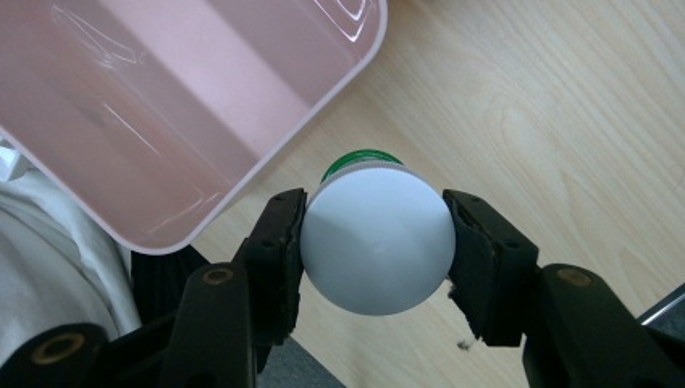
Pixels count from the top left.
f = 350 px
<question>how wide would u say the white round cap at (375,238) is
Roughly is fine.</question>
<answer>around 4 centimeters</answer>
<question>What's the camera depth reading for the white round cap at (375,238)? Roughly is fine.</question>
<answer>around 9 centimeters</answer>
